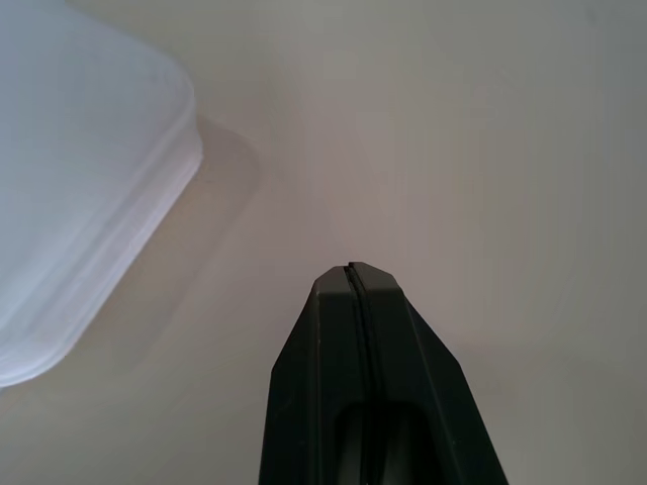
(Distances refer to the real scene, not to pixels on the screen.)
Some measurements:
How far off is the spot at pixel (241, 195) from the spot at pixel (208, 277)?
Roughly 2.9 cm in a straight line.
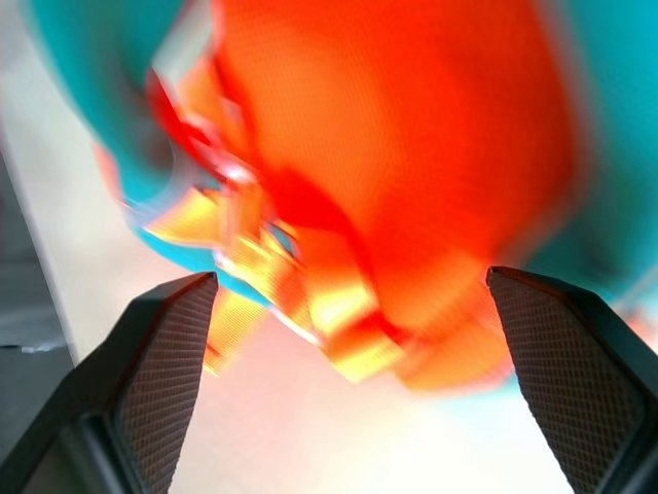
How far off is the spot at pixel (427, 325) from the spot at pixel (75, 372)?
Roughly 8.4 cm in a straight line.
